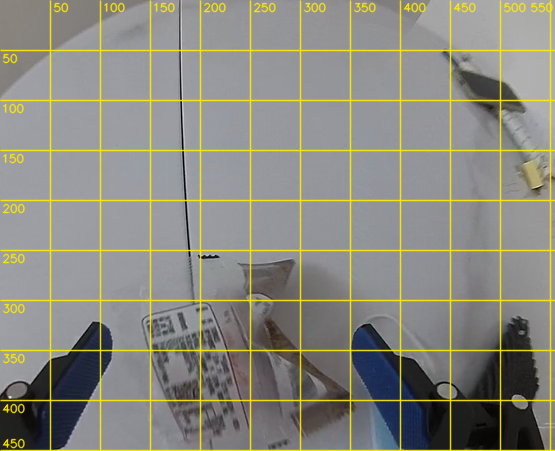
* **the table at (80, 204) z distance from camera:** 5.9 in.
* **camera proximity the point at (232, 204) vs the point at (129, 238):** The point at (129, 238).
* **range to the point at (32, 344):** 4.4 in.
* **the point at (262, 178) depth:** 7.7 in.
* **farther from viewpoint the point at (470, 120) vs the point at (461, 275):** The point at (470, 120).
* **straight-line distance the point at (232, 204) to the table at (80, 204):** 3.7 in.
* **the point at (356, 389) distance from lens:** 6.3 in.
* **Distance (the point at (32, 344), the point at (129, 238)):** 3.3 in.
